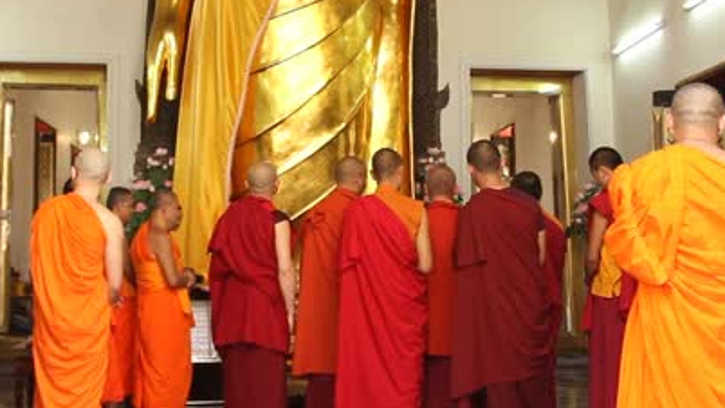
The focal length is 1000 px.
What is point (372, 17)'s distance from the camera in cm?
739

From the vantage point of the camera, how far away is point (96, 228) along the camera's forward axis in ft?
13.6

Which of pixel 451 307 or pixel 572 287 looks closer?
pixel 451 307

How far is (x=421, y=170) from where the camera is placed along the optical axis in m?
8.09

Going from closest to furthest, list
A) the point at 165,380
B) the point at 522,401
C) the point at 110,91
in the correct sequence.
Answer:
the point at 522,401, the point at 165,380, the point at 110,91

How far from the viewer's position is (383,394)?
4.55m

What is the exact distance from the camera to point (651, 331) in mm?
3282

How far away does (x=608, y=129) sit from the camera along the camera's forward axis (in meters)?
9.20

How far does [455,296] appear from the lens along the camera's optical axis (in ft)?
15.0

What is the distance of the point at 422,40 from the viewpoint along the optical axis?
8.85 m

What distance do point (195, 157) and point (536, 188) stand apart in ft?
7.30

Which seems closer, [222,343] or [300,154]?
[222,343]

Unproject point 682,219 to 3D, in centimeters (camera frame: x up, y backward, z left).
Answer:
(-5, -325, -103)

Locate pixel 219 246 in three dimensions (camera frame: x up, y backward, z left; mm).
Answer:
(-214, -5068, 727)

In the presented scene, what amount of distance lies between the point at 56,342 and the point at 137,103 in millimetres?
4869

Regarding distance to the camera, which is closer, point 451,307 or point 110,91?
point 451,307

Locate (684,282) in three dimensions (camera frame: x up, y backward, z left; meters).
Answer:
(-0.25, -3.23, -1.03)

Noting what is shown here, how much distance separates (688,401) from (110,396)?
3.47 m

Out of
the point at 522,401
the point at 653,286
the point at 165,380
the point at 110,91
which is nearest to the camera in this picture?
the point at 653,286

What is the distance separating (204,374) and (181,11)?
2738 millimetres

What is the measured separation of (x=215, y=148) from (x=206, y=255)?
0.70 metres

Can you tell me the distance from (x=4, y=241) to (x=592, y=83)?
5466 mm

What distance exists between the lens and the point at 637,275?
327 cm
